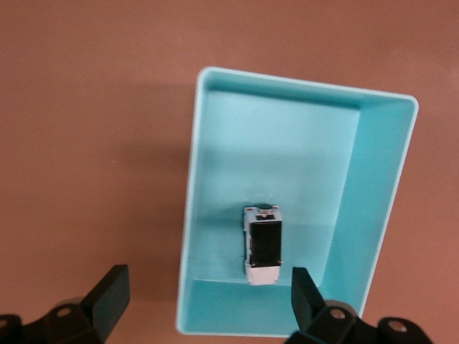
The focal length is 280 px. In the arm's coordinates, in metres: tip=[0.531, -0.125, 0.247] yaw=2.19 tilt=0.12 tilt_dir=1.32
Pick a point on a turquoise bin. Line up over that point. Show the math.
Turquoise bin: at (196, 179)
Spot straight below the gripper: (209, 179)
Offset right in the picture: about -0.016 m
Offset up in the picture: about 0.017 m
Picture right, in the arm's axes = (cos(yaw), sin(yaw)) = (cos(2.19), sin(2.19)) = (-0.580, 0.814)
Picture up, in the arm's axes = (-sin(yaw), cos(yaw)) = (-0.814, -0.580)
Move = offset right * picture right + offset up * picture up = -0.016 * (-0.580, 0.814) + 0.017 * (-0.814, -0.580) = (-0.005, -0.023) m
New position = tip + move = (0.531, -0.125) + (-0.005, -0.023) = (0.526, -0.148) m
Distance to move = sqrt((-0.005)^2 + (-0.023)^2) = 0.024 m
Already lined up (within 0.02 m)? 0.024 >= 0.02, so no
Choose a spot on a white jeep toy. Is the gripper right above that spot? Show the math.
White jeep toy: at (262, 245)
Spot straight below the gripper: (209, 179)
Offset right in the picture: about 0.070 m
Offset up in the picture: about -0.082 m
Picture right, in the arm's axes = (cos(yaw), sin(yaw)) = (cos(2.19), sin(2.19)) = (-0.580, 0.814)
Picture up, in the arm's axes = (-sin(yaw), cos(yaw)) = (-0.814, -0.580)
Move = offset right * picture right + offset up * picture up = 0.070 * (-0.580, 0.814) + (-0.082) * (-0.814, -0.580) = (0.026, 0.105) m
New position = tip + move = (0.531, -0.125) + (0.026, 0.105) = (0.557, -0.020) m
Distance to move = sqrt(0.026^2 + 0.105^2) = 0.108 m
Lined up (within 0.02 m)? 0.108 >= 0.02, so no
